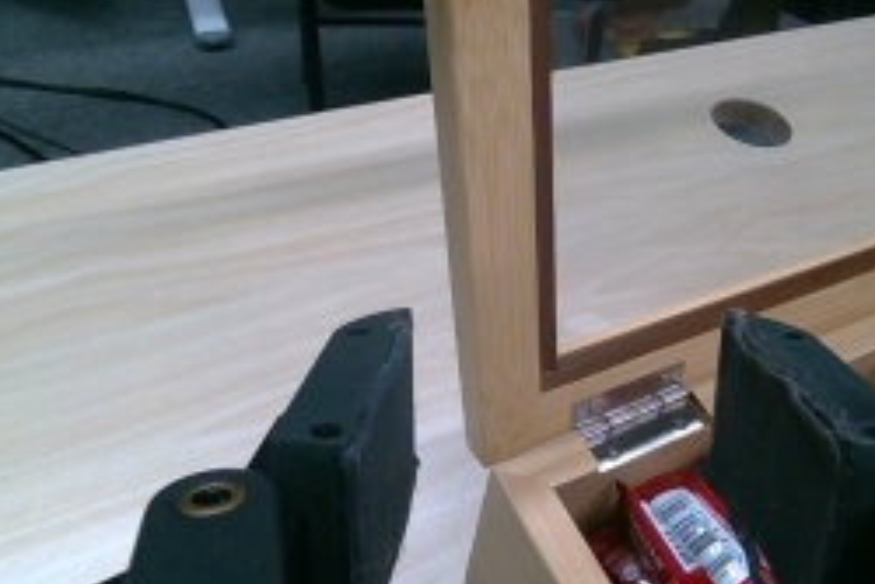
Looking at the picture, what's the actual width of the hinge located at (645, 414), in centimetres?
2
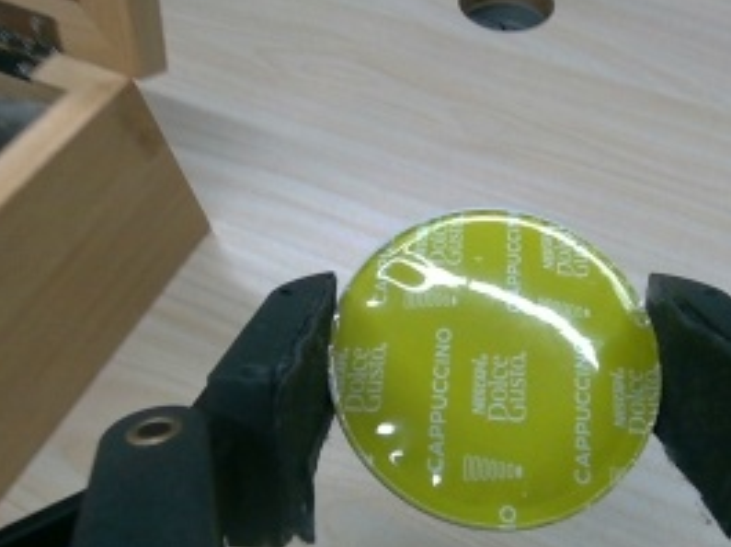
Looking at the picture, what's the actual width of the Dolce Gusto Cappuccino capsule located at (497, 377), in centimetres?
5
